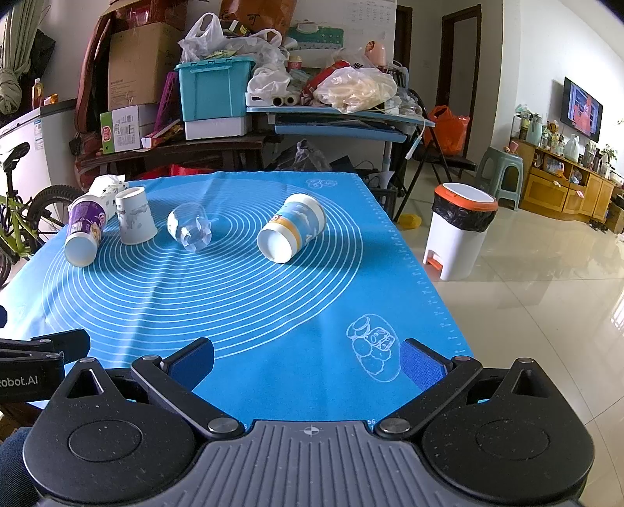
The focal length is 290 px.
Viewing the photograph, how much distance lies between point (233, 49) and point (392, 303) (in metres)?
1.176

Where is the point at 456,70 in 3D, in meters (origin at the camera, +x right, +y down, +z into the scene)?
(1.643, -2.326, 2.419)

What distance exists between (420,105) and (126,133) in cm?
134.7

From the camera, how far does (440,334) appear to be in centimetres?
26.8

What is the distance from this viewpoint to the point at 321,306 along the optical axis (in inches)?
11.71

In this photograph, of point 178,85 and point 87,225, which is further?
point 178,85

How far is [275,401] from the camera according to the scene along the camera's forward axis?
0.204 metres

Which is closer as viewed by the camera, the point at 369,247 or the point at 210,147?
the point at 369,247

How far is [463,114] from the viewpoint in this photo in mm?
2464

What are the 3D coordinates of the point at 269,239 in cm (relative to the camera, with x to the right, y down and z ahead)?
(-5.2, -4.2, 34.4)

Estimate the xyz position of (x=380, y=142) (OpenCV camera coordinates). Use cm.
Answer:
(38.4, -75.4, 152.1)

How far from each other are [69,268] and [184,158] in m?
1.000

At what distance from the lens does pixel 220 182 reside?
0.616 metres

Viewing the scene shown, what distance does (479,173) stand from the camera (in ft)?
6.953

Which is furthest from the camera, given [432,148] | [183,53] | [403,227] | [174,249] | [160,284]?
[403,227]

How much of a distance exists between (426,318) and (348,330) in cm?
8.7

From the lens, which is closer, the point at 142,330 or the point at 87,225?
the point at 142,330

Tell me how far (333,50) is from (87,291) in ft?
4.848

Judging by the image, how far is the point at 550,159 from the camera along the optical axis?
70.85 inches

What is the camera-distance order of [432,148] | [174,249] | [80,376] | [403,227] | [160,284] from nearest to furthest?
[80,376]
[160,284]
[174,249]
[432,148]
[403,227]

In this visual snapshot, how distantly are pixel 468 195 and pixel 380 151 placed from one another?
751 millimetres

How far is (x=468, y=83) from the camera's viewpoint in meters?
2.216

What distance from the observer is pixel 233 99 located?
969mm
